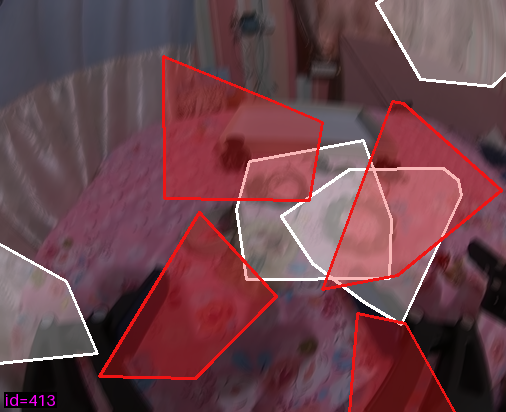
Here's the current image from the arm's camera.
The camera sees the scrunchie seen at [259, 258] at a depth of 19.9 centimetres.
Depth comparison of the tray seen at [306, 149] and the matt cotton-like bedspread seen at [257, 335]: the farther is the tray.
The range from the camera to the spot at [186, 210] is 28.6 centimetres.
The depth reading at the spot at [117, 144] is 51.1 centimetres.
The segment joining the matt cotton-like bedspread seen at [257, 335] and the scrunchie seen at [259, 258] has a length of 7.2 centimetres.
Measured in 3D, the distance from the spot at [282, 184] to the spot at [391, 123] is 41.1 centimetres.
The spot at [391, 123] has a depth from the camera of 47.3 centimetres.
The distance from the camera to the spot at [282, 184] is 31.4 centimetres.
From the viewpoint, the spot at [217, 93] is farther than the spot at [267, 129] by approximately 31.1 centimetres.
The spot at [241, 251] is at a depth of 20.2 centimetres.
